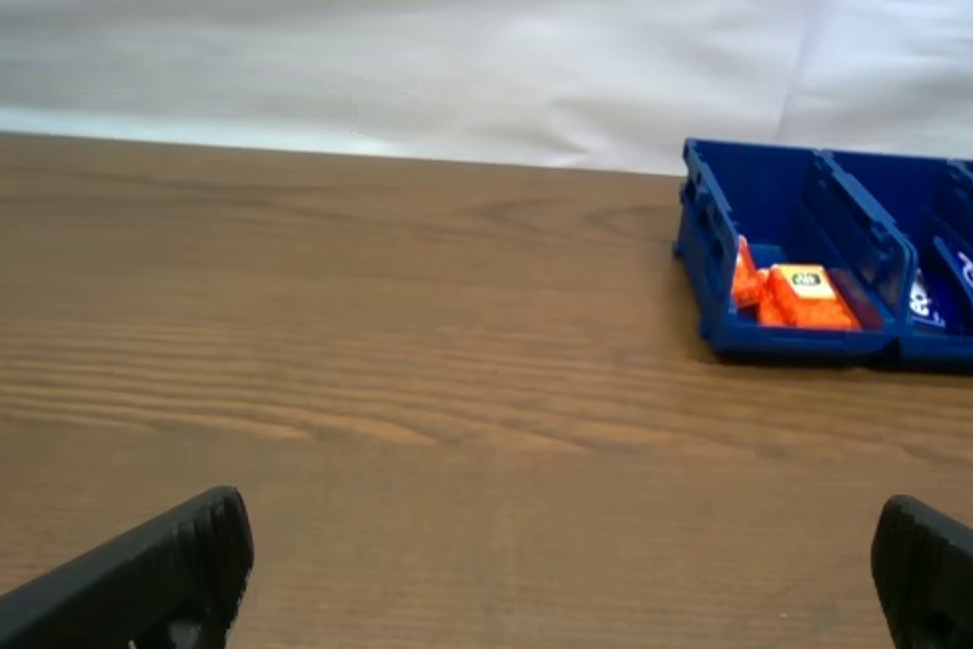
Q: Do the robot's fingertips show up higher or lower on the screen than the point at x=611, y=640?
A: higher
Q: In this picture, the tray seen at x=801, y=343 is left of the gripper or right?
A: right
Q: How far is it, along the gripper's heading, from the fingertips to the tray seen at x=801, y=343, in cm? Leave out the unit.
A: 25.6
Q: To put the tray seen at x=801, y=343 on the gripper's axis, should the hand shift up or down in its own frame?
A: down
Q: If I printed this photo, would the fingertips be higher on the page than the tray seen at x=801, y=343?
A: no
